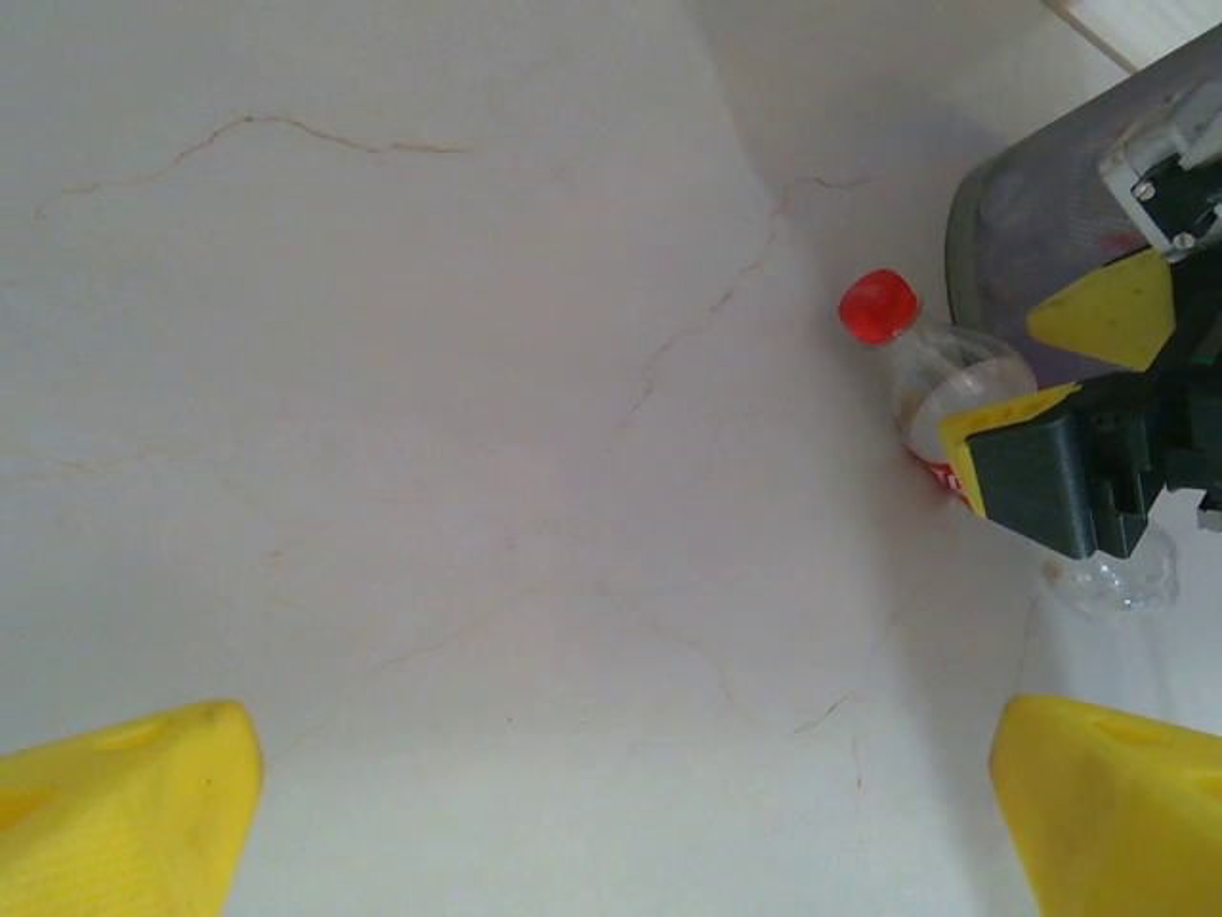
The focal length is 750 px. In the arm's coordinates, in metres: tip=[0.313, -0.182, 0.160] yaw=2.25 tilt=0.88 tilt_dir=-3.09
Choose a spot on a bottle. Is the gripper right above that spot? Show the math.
Bottle: pixel (948, 367)
Where the gripper would land: (330, 681)
Error right in the image ≈ 0.240 m
Error up in the image ≈ 0.122 m
Image right, in the arm's axes = (cos(yaw), sin(yaw)) = (cos(2.25), sin(2.25)) = (-0.628, 0.778)
Image up, in the arm's axes = (-sin(yaw), cos(yaw)) = (-0.778, -0.628)
Move = error right × image right + error up × image up = 0.240 × (-0.628, 0.778) + 0.122 × (-0.778, -0.628) = (-0.246, 0.110) m
Goal = tip + move = (0.313, -0.182) + (-0.246, 0.110) = (0.067, -0.072) m
Length of the move = √((-0.246)² + 0.110²) = 0.269 m
Lined up (within 0.02 m)? 0.269 ≥ 0.02, so no
